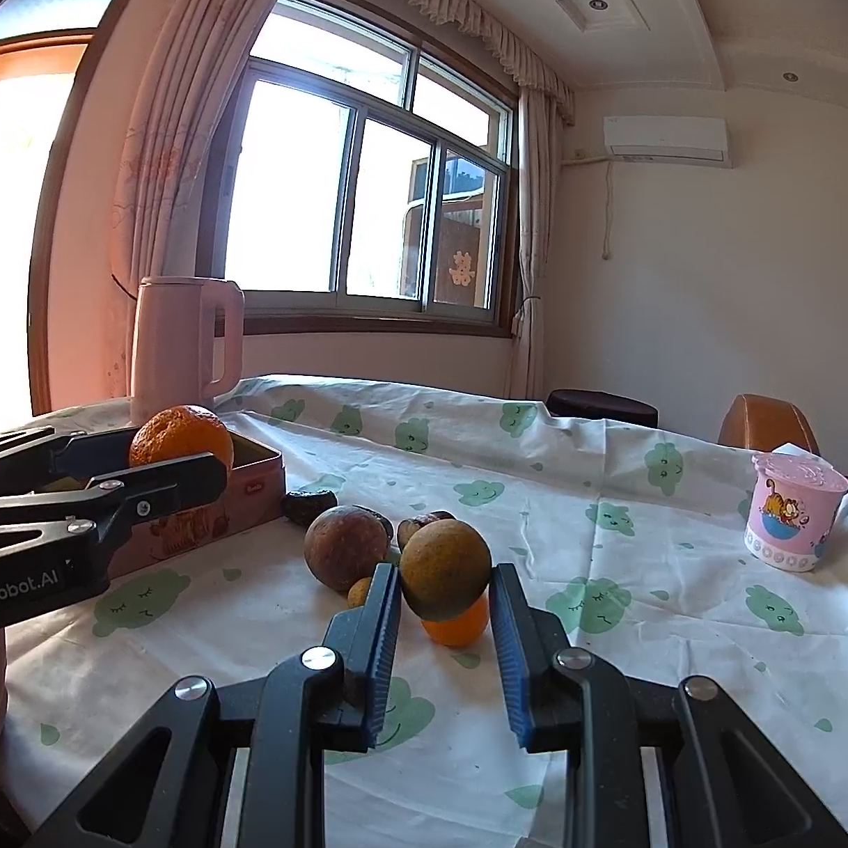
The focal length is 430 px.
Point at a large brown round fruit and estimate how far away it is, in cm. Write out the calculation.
Location: (445, 559)
Endpoints: (408, 603), (478, 533)
Span in the image = √((478 - 408)² + (603 - 533)²) = 99 px
Actual span ≈ 2.7 cm
Distance = focal length × actual span / span in the image = 430 × 2.7 / 99 = 11.7 cm
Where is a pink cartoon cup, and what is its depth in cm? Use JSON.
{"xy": [797, 493], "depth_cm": 26.1}
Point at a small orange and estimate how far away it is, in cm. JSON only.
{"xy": [182, 430], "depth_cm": 14.2}
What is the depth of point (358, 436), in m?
0.523
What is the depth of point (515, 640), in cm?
8.5
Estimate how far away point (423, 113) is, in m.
1.631
